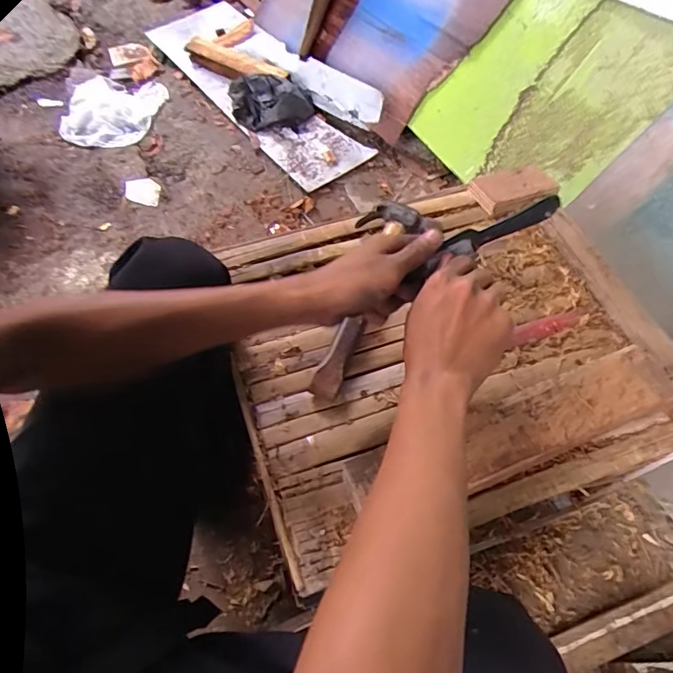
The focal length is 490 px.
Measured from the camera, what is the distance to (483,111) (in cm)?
107.9

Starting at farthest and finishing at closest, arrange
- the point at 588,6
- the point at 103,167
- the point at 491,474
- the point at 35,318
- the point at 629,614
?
the point at 103,167 > the point at 588,6 > the point at 629,614 > the point at 491,474 > the point at 35,318

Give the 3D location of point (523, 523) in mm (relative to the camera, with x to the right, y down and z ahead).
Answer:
(245, 245, 641)

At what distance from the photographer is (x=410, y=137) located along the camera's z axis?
1263 mm

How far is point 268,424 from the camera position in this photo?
1.556 feet

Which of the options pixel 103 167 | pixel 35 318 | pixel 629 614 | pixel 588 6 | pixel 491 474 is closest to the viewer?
pixel 35 318

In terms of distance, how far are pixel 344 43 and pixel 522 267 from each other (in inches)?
38.68

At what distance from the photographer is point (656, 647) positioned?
699 millimetres

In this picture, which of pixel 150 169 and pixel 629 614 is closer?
pixel 629 614

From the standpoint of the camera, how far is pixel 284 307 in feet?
1.266

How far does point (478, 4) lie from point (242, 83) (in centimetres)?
58.9

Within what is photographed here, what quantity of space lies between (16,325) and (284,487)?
0.251 metres

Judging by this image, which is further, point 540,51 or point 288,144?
point 288,144

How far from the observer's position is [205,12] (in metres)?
1.405

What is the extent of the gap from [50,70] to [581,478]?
1.610 metres

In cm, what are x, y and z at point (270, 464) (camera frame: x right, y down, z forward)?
(-6.1, 11.9, 45.3)

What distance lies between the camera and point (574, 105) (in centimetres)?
92.4

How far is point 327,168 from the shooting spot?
3.935ft

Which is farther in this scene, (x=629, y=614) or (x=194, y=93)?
(x=194, y=93)

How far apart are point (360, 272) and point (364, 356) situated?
0.501 feet

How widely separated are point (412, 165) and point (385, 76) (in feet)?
0.950

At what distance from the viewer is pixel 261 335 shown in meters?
0.520

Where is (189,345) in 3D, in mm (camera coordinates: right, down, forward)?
(-119, 7, 397)
